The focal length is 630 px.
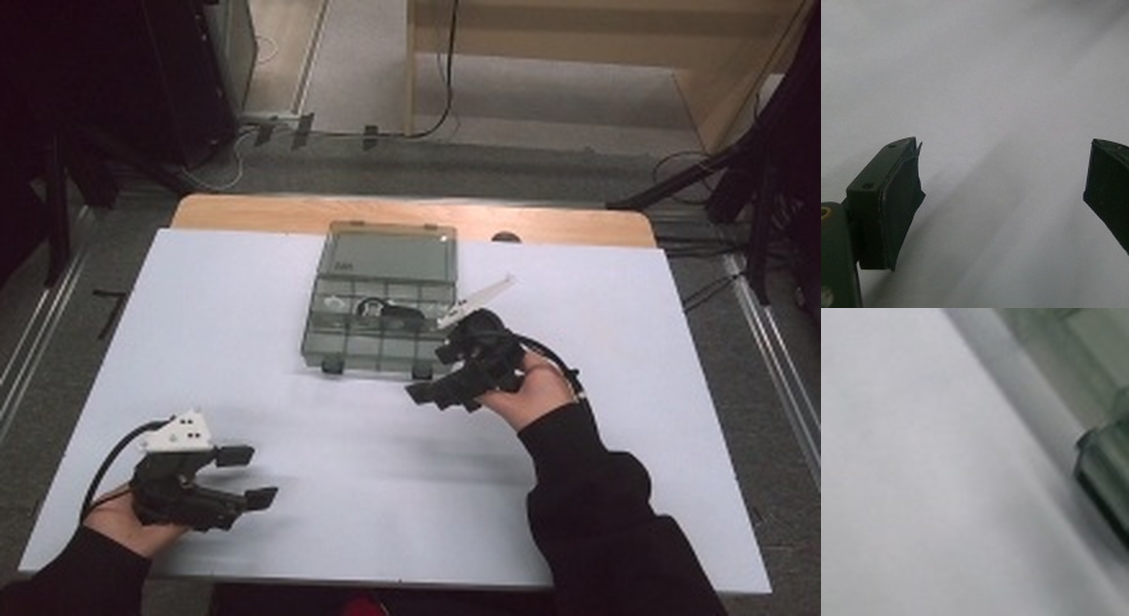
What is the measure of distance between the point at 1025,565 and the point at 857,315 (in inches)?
3.83

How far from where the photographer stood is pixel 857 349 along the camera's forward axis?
0.652ft

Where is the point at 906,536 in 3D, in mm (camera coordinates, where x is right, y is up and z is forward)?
(-19, -21, 175)

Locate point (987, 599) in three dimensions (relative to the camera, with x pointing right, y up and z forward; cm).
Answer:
(0.3, -3.6, 16.6)

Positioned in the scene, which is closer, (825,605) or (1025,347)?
(825,605)

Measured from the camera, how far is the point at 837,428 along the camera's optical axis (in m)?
0.19

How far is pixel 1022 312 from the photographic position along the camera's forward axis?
187 millimetres

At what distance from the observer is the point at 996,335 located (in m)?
0.19

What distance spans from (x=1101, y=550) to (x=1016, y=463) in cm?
3.3

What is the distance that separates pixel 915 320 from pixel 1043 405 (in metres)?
0.05

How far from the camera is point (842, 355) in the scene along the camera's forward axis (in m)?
0.20

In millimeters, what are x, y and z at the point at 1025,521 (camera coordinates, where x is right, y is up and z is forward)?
(13, -16, 172)

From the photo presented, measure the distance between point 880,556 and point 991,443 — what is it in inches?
1.76

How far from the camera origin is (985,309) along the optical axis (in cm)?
19.8

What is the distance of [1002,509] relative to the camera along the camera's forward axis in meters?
0.17

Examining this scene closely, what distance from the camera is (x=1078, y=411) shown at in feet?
0.59

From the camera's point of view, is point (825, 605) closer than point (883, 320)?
Yes

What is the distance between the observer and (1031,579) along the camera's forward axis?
166mm

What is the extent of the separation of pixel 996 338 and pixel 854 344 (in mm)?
45
